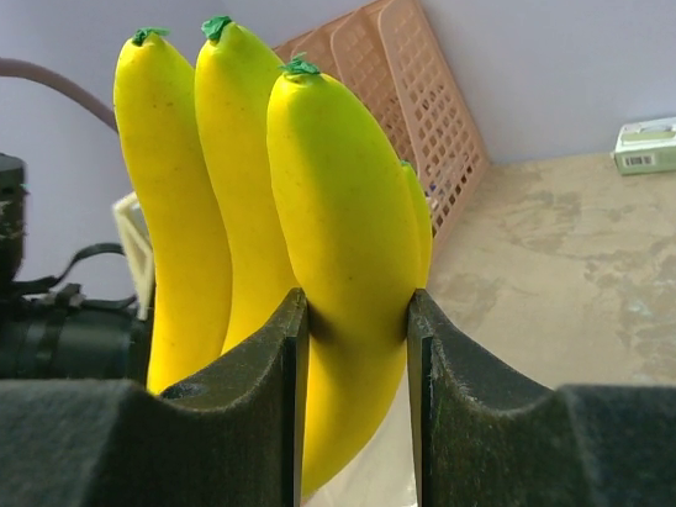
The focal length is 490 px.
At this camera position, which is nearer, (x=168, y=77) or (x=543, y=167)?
(x=168, y=77)

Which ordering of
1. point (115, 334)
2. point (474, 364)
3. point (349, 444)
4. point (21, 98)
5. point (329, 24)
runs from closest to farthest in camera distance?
point (474, 364), point (349, 444), point (115, 334), point (21, 98), point (329, 24)

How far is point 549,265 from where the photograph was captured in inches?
19.93

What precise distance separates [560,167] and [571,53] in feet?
0.465

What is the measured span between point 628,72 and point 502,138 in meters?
0.186

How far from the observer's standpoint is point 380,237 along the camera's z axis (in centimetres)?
11.6

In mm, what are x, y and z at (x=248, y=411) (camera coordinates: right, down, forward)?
(-13, 23, 70)

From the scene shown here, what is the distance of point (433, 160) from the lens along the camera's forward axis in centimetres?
61.6

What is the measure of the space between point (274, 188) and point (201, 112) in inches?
1.08

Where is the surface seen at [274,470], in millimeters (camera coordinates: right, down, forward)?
(-12, 40, 90)

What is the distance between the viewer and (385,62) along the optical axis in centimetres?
66.8

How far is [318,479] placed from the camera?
0.557ft

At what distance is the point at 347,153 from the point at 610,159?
1.907 feet

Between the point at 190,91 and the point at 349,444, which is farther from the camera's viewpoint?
the point at 349,444

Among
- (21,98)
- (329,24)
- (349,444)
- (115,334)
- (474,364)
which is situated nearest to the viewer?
(474,364)

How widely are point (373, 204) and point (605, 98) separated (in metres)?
0.560

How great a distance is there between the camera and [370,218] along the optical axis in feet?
0.369

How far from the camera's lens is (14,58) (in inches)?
23.41

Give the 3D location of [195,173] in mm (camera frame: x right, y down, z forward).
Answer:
(-39, -22, 134)

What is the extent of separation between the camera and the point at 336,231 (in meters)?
0.112

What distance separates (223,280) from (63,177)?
1.932ft

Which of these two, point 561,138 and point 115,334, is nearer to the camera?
point 115,334

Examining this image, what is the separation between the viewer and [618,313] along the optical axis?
16.62 inches
